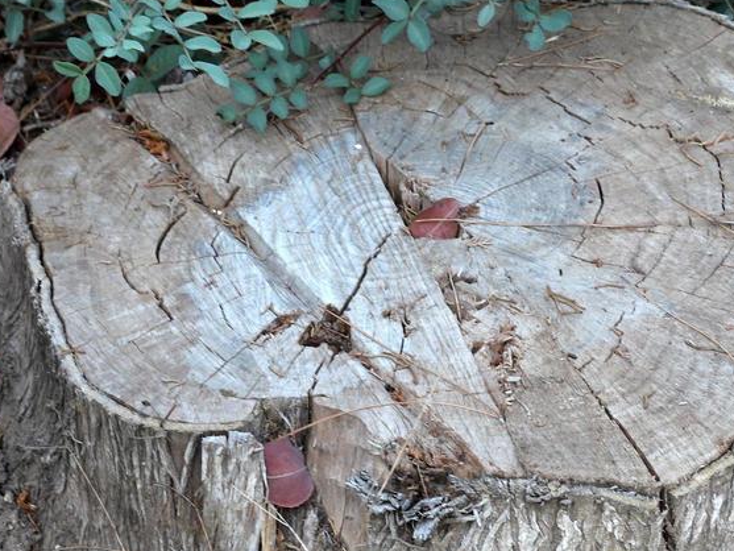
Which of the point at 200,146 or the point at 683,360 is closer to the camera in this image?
the point at 683,360

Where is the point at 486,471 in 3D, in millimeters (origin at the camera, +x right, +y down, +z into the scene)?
(155, 253, 2050)

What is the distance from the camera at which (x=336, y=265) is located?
2.30m

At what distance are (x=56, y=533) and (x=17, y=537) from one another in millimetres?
78

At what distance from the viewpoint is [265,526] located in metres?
2.20

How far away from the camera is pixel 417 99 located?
2.55m

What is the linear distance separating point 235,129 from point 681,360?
0.83 metres

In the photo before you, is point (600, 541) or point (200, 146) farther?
point (200, 146)

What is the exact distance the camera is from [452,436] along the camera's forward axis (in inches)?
82.0

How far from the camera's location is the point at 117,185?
2480mm

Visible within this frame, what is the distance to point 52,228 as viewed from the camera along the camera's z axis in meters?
2.42

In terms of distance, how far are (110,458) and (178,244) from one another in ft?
1.07

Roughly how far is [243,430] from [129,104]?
0.69 m

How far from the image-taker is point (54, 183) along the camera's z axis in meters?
2.49

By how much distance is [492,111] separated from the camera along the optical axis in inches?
98.7

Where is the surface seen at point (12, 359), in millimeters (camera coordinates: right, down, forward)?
(-559, 135, 2613)

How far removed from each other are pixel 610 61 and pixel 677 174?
0.28 metres

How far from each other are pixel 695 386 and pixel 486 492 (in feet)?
1.04

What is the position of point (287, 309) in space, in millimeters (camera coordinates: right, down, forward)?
(-109, 48, 2265)

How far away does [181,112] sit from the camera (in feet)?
8.47

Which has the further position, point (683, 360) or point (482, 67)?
point (482, 67)
